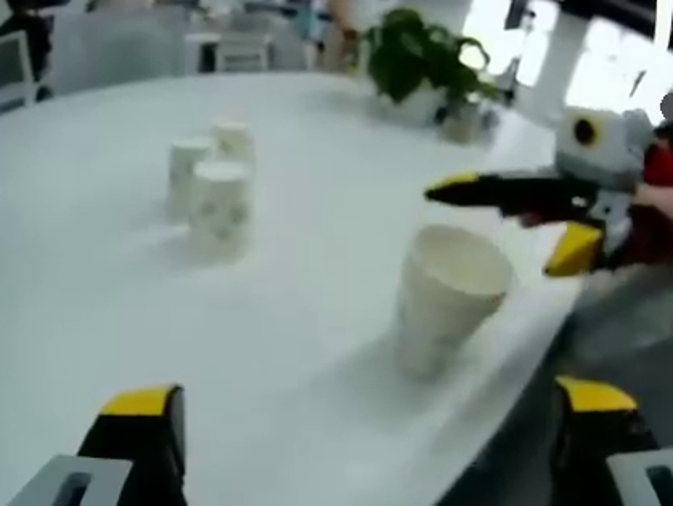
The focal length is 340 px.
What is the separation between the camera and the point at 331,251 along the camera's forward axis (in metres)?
0.35

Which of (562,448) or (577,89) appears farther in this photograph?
(577,89)

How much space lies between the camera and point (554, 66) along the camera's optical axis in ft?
12.04

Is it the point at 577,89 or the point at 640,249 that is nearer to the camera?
the point at 640,249

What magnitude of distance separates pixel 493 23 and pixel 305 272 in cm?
562.0

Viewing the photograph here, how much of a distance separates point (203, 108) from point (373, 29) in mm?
467

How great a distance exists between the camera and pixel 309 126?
67.5 cm

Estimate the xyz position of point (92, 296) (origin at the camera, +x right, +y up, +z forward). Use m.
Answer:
(-0.215, -0.040, 0.243)

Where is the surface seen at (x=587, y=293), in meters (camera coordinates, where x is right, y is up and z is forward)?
(0.315, -0.054, 0.346)

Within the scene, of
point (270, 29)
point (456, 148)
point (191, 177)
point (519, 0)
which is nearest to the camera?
point (191, 177)

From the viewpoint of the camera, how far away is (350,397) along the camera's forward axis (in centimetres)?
22.6

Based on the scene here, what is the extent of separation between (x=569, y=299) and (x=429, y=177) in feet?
1.03

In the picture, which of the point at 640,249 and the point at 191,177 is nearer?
the point at 640,249

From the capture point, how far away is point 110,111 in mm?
615

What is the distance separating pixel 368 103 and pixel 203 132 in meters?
0.56

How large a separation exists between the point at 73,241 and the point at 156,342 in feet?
0.58

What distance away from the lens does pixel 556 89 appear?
3776 millimetres

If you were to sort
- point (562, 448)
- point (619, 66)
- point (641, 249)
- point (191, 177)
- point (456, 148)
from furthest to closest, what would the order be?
point (619, 66) → point (456, 148) → point (191, 177) → point (641, 249) → point (562, 448)

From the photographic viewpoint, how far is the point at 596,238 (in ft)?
0.56

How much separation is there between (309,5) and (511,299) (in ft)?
17.99

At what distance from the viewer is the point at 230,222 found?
0.29 m

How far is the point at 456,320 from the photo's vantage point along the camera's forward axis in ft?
0.65

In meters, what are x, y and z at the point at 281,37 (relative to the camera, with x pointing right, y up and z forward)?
(-0.486, 1.797, 2.441)
